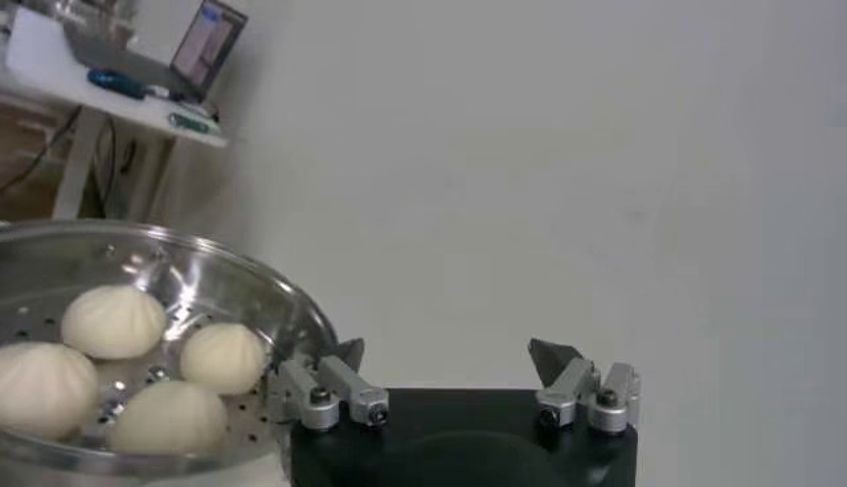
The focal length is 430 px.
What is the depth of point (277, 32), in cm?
110.4
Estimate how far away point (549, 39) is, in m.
0.537
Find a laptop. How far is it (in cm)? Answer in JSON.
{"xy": [187, 77], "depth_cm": 121.3}
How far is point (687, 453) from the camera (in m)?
0.380
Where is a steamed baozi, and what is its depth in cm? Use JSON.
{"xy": [113, 320], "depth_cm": 37.3}
